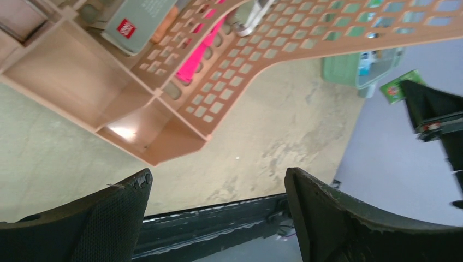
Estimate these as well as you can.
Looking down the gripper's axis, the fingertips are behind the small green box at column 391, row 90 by 23.9 cm.
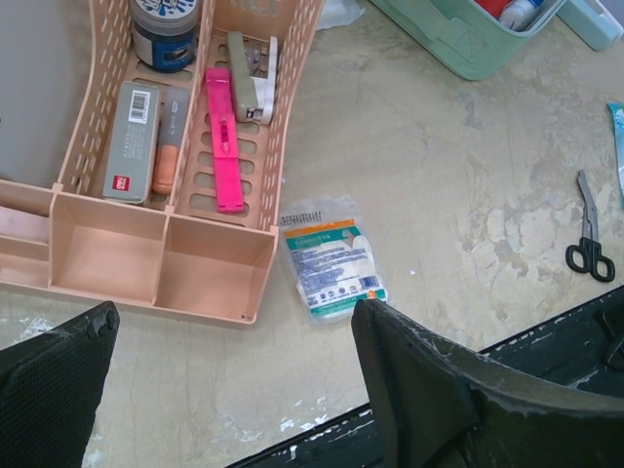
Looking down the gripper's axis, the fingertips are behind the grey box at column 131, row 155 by 20.2 cm.
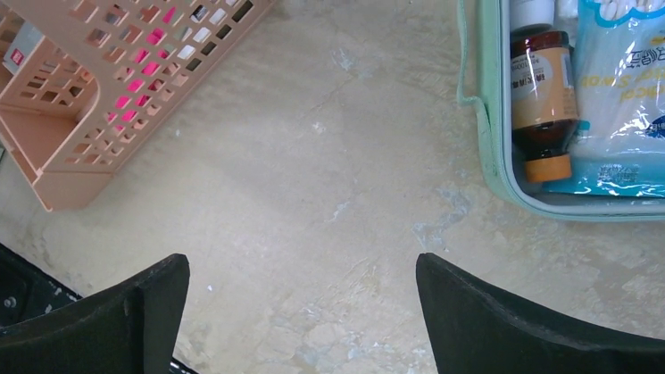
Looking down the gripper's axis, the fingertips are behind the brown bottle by 13.9 cm.
